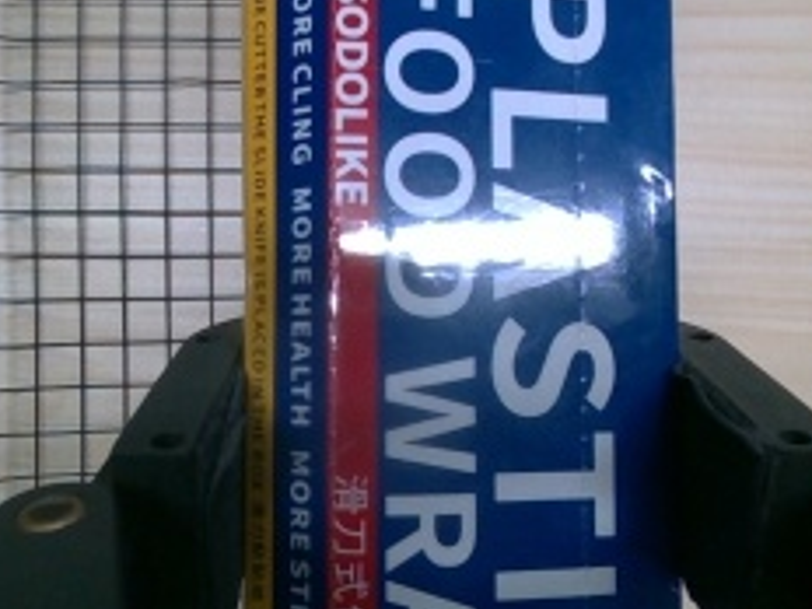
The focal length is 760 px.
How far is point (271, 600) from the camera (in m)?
0.084
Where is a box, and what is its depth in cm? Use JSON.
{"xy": [463, 281], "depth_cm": 8.6}
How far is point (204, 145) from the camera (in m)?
0.230
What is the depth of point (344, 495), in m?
0.083
